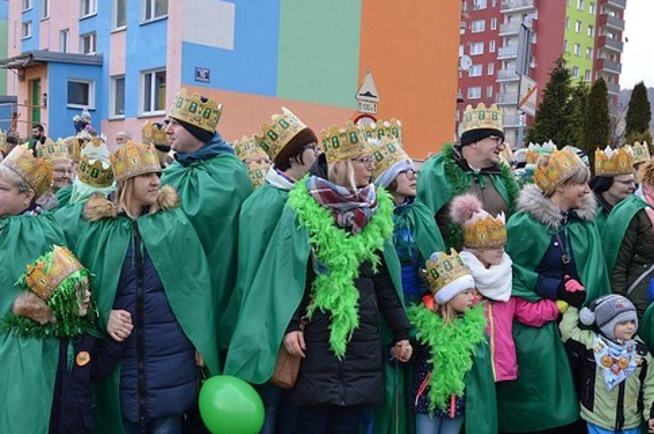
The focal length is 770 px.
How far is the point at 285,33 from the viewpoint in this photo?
24.7 metres

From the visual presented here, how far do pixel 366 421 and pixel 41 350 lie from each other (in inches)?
78.0

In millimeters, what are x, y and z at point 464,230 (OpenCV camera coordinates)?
(857, 86, 4812)

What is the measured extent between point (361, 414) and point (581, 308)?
1.55m

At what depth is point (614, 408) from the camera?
465cm

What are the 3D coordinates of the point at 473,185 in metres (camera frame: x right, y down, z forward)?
(1.02, -0.21, 5.39)

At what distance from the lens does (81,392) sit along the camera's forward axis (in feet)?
12.5

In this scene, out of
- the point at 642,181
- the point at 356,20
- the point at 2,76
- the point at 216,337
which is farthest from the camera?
the point at 2,76

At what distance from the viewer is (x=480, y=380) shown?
4.61 m

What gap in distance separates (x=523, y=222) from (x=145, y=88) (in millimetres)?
20885

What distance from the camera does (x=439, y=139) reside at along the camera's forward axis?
2941 cm

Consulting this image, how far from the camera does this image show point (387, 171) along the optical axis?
4830 millimetres

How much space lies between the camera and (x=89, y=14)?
28.0 meters

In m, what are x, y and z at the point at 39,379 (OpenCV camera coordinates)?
(-1.36, 0.77, 3.62)

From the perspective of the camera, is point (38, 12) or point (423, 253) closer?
point (423, 253)

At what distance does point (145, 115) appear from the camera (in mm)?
24302

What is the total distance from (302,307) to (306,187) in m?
0.66

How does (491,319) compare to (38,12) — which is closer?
(491,319)

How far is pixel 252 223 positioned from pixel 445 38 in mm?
26122

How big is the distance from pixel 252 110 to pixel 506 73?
54.2 meters

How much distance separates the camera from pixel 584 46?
7686 cm

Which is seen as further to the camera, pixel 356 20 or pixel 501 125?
pixel 356 20

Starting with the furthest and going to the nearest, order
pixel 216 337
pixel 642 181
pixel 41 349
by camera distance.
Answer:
pixel 642 181 > pixel 216 337 > pixel 41 349
